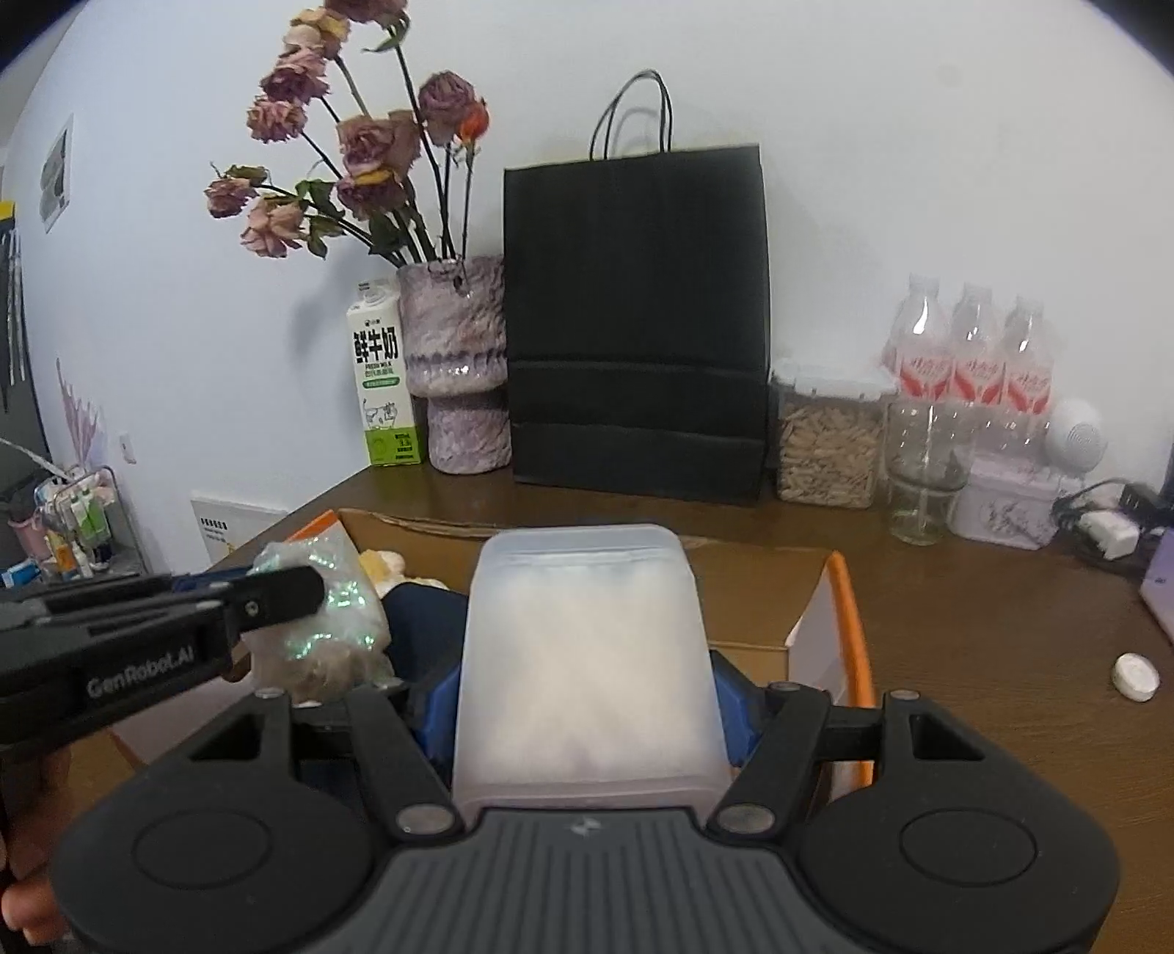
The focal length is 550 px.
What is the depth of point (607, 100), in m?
0.461
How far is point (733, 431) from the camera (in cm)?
47.7
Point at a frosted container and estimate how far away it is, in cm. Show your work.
Position in the image: (588, 697)
Edges: (461, 674), (712, 674)
Apparent size = 712 - 461 = 251 px
Actual size: about 4.8 cm
Depth = focal length * actual size / apparent size = 550 * 4.8 / 251 = 10.5 cm
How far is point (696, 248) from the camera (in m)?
0.419
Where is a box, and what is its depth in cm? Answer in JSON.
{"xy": [780, 614], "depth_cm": 30.0}
